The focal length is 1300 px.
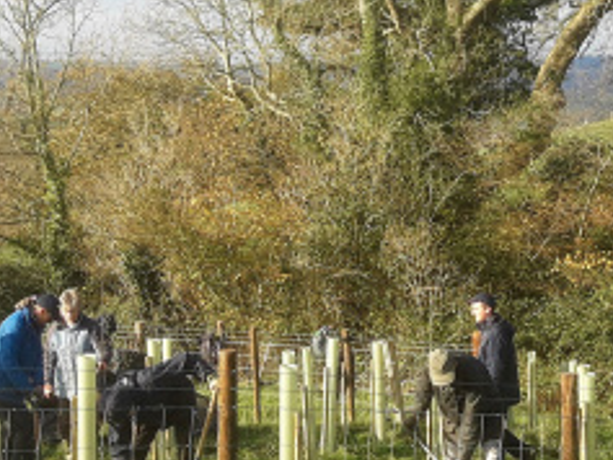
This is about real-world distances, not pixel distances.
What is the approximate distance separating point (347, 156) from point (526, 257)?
3456 millimetres

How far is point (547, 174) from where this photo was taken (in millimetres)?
23036

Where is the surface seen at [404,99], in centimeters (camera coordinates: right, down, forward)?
(157, -209, 2081)

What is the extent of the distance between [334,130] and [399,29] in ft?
13.3

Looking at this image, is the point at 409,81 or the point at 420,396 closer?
the point at 420,396

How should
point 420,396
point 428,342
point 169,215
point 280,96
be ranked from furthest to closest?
point 280,96 > point 169,215 > point 428,342 > point 420,396

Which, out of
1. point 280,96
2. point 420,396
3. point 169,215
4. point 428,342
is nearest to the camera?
point 420,396

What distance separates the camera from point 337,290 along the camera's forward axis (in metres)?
20.1

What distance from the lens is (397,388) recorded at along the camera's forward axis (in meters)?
10.7

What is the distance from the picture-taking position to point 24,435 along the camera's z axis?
9.55 metres

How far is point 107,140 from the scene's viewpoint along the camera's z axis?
28.6 m

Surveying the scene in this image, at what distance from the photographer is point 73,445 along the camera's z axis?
6953 millimetres

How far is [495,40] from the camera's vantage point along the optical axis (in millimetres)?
25127

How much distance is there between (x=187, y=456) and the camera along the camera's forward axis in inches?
357

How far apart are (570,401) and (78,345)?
11.1 ft

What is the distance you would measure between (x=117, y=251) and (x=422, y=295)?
21.2ft

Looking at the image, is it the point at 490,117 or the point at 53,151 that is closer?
the point at 490,117

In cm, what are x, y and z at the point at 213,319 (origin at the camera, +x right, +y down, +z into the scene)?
(-150, 143, 2085)

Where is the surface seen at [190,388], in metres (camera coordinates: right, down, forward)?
(-0.77, 1.05, 8.59)

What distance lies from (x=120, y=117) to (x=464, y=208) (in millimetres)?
10753

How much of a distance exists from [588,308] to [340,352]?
7.31 m

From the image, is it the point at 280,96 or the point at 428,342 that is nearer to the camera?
the point at 428,342

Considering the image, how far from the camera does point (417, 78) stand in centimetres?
2120
